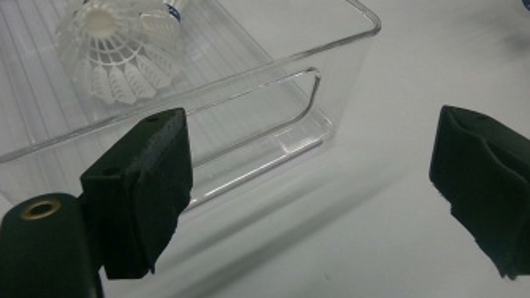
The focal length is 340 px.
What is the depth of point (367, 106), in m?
0.23
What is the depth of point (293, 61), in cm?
13.2
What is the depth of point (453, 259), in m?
0.17
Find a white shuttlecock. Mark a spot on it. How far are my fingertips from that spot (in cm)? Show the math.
Where the fingertips would meet: at (303, 128), depth ≈ 10.8 cm
White shuttlecock: at (119, 27), depth ≈ 21.5 cm
Forward = object depth - fingertip depth = 21.5 - 10.8 = 10.7 cm
Right of the fingertips ≈ -11.1 cm
Down from the fingertips ≈ -6.8 cm
Distance = √(forward² + right² + down²) = √(10.7² + (-11.1)² + (-6.8)²) = 16.9 cm
